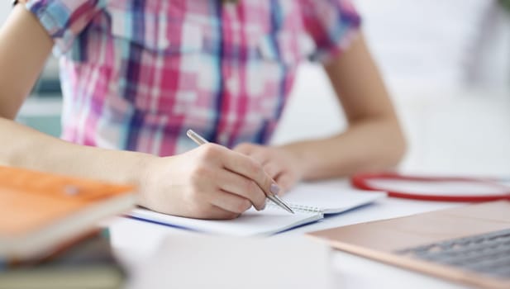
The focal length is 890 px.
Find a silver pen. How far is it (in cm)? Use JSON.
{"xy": [269, 196], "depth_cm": 89.5}
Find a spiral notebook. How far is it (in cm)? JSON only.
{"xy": [274, 215], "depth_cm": 89.8}
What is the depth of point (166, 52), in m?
1.164
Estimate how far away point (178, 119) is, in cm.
120.1
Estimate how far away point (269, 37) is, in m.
1.288
